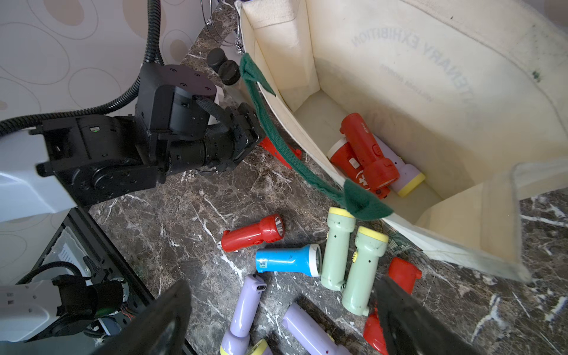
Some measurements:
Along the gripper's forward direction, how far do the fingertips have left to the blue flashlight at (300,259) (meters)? Approximately 0.172 m.
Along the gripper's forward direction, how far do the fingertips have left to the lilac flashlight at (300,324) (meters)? Approximately 0.120 m.
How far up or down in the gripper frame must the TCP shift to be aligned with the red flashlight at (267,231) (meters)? The up/down move of the end effector in its own frame that lines it up with the red flashlight at (267,231) is 0.150 m down.
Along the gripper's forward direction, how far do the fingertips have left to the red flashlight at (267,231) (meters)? Approximately 0.211 m.
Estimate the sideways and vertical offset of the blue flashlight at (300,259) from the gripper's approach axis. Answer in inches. The gripper should go 1.1 in right and 6.8 in down.
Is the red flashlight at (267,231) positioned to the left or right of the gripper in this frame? Left!
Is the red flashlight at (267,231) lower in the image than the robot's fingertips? No.
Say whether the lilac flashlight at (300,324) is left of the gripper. No
